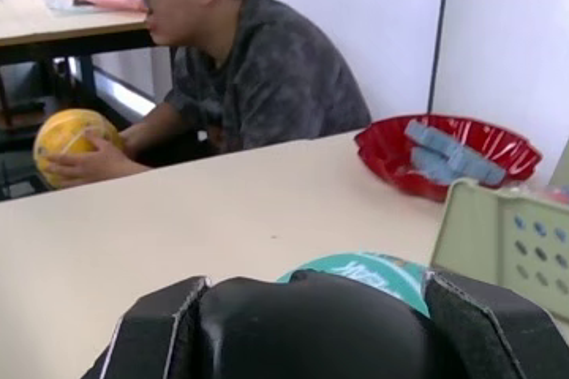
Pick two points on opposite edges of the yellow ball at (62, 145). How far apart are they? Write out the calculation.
Actual size ≈ 17.4 cm
Edges: (35, 163), (105, 119)
Size in pixels = √((105 - 35)² + (163 - 119)²) = 83 px
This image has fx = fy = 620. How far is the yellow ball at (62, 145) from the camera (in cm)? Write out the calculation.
Distance from the camera = focal length × actual size / size in pixels = 620 × 17.4 / 83 = 130.0 cm
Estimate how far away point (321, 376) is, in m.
0.074
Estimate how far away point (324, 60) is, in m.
1.199
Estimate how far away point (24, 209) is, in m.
0.811
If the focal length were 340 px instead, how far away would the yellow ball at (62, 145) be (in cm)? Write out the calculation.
Distance from the camera = focal length × actual size / size in pixels = 340 × 17.4 / 83 = 71.3 cm
